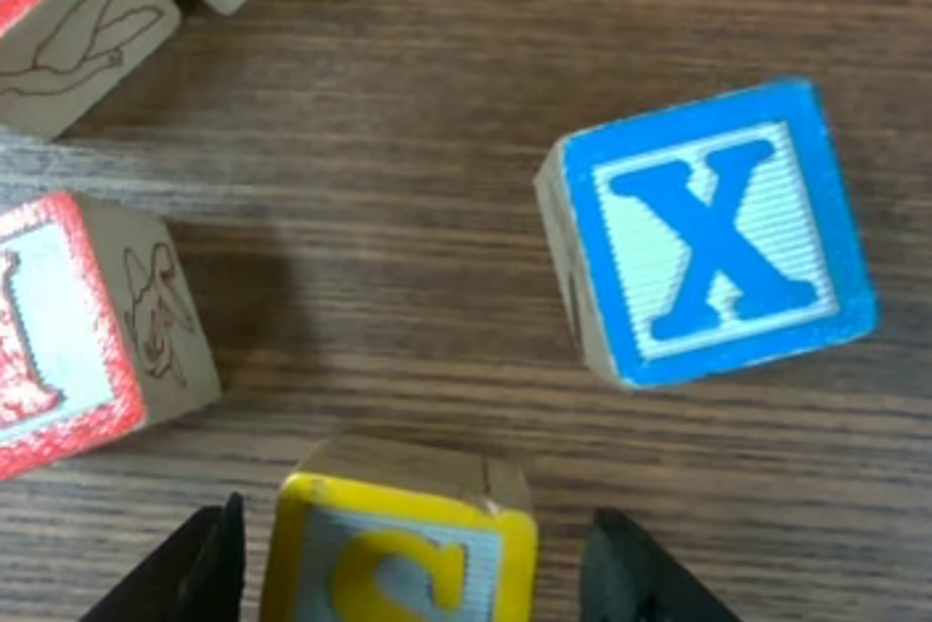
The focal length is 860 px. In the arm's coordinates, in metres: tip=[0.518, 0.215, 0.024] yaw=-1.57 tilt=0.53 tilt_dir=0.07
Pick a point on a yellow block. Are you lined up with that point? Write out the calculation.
Yellow block: at (406, 530)
Where the gripper would land: (412, 541)
Error right in the image ~ -0.001 m
Error up in the image ~ 0.001 m
Image right, in the arm's axes = (cos(yaw), sin(yaw)) = (cos(-1.57), sin(-1.57)) = (0.001, -1.000)
Image up, in the arm's axes = (-sin(yaw), cos(yaw)) = (1.000, 0.001)
Move = error right * image right + error up * image up = -0.001 * (0.001, -1.000) + 0.001 * (1.000, 0.001) = (0.001, 0.001) m
Goal = tip + move = (0.518, 0.215) + (0.001, 0.001) = (0.519, 0.216) m
Length of the move = sqrt(0.001**2 + 0.001**2) = 0.001 m
Lined up (within 0.02 m)? 0.001 < 0.02, so yes
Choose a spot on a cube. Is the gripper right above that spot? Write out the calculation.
Cube: at (30, 316)
Where the gripper would land: (412, 541)
Error right in the image ~ -0.046 m
Error up in the image ~ 0.025 m
Image right, in the arm's axes = (cos(yaw), sin(yaw)) = (cos(-1.57), sin(-1.57)) = (0.001, -1.000)
Image up, in the arm's axes = (-sin(yaw), cos(yaw)) = (1.000, 0.001)
Move = error right * image right + error up * image up = -0.046 * (0.001, -1.000) + 0.025 * (1.000, 0.001) = (0.025, 0.046) m
Goal = tip + move = (0.518, 0.215) + (0.025, 0.046) = (0.543, 0.261) m
Length of the move = sqrt(0.025**2 + 0.046**2) = 0.052 m
Lined up (within 0.02 m)? 0.052 >= 0.02, so no
